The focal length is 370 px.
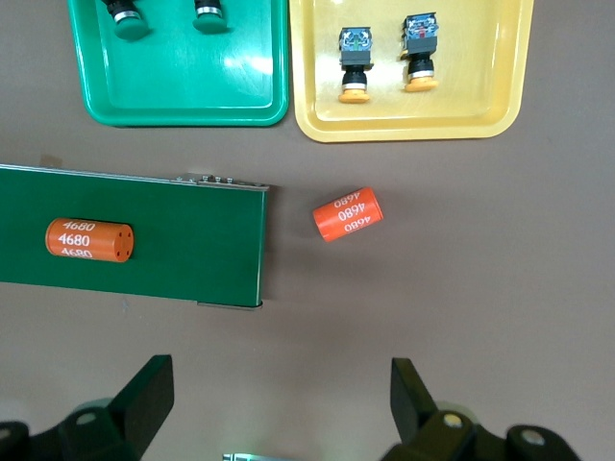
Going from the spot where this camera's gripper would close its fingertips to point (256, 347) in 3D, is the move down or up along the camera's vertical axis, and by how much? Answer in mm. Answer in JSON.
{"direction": "down", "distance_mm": 117}

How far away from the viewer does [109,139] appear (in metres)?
0.49

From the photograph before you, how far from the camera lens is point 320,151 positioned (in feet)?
1.58

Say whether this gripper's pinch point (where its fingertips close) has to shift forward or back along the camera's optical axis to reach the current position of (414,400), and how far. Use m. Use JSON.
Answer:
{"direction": "back", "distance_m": 0.048}

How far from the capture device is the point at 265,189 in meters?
0.43

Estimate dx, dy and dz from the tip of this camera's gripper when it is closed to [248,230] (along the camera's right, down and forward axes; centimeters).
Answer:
(-6.3, -6.2, 28.1)

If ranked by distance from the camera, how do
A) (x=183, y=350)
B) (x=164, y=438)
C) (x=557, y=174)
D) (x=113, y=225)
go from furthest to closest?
(x=164, y=438) > (x=183, y=350) > (x=557, y=174) > (x=113, y=225)

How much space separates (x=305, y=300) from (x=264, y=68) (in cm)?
31.6

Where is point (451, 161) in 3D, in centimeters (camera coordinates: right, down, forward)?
(18.2, -9.1, 47.8)

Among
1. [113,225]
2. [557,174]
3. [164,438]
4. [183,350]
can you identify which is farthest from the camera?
[164,438]

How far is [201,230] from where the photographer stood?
1.465ft

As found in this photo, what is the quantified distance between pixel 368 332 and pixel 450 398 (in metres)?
0.18

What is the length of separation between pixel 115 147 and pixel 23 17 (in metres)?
0.18

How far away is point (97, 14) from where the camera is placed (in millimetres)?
445

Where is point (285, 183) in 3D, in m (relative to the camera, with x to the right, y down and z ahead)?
(-0.032, -0.064, 0.495)

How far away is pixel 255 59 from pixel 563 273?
1.653 ft

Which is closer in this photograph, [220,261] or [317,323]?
[220,261]

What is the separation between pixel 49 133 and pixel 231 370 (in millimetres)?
425

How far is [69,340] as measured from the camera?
58.0cm

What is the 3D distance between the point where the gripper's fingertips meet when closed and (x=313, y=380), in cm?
45.4

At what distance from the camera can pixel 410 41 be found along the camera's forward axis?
0.42 metres

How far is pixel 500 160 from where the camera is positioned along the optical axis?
1.556ft

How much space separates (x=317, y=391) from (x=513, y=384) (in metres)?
0.30

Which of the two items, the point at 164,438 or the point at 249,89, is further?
the point at 164,438

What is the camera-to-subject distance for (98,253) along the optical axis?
1.404 ft

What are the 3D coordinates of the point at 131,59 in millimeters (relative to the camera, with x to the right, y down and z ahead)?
(-223, -216, 459)
